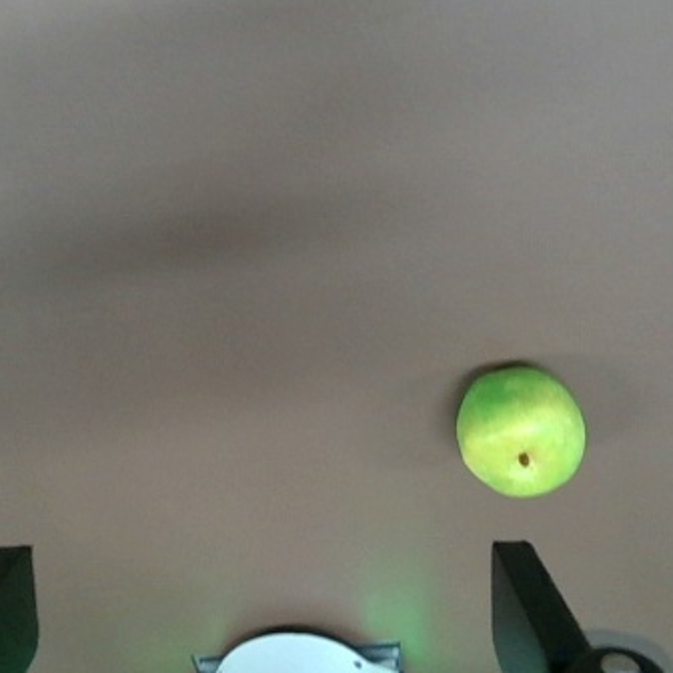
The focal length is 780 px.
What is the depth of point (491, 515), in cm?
60.4
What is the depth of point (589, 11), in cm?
42.9
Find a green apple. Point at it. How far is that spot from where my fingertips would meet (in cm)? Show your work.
Where the fingertips would meet: at (264, 557), depth ~ 16.4 cm
Green apple: at (521, 431), depth ~ 48.9 cm
Forward = object depth - fingertip depth = 48.9 - 16.4 = 32.5 cm
Right of the fingertips ~ 14.1 cm
Down from the fingertips ~ 3.9 cm
Straight-line distance = sqrt(forward**2 + right**2 + down**2) = sqrt(32.5**2 + 14.1**2 + 3.9**2) = 35.6 cm
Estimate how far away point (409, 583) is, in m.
0.643
